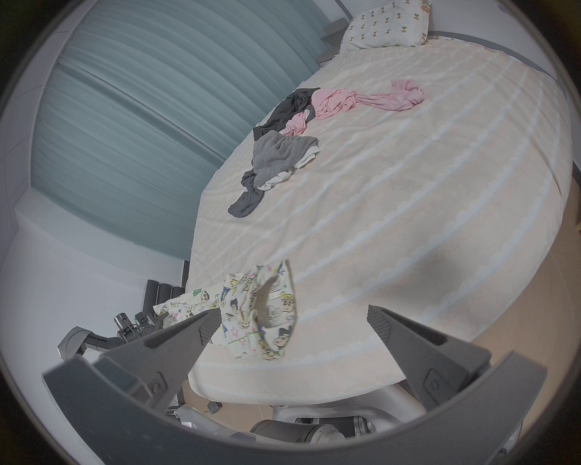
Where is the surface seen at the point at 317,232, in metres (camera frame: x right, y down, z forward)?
(0.057, -0.002, 0.319)

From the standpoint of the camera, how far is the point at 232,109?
1.099m

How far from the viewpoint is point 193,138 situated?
1.156m

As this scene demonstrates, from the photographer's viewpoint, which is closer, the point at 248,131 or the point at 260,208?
the point at 260,208

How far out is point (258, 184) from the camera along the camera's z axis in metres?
0.494

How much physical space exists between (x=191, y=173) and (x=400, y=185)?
1.751 metres

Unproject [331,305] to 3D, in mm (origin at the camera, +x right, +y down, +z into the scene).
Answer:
(69, 119, 240)

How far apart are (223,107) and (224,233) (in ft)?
3.977

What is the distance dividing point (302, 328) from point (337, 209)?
0.235 meters

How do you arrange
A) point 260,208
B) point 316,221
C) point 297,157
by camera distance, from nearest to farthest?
1. point 316,221
2. point 297,157
3. point 260,208

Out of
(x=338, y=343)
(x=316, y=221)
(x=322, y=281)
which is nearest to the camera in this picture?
(x=338, y=343)

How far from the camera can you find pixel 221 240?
609 mm

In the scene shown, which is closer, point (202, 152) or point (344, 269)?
point (344, 269)

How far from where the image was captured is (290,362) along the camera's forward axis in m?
0.239

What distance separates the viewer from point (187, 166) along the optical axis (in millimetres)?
1316

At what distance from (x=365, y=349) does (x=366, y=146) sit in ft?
1.289

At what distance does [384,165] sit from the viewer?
0.267 metres

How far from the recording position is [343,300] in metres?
0.231

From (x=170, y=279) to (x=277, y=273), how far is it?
222.7 centimetres

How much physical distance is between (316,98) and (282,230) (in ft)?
1.666

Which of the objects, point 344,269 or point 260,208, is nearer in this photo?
point 344,269

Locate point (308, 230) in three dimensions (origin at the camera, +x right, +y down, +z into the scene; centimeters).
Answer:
(4.1, -0.7, 33.6)

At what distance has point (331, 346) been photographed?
210 millimetres
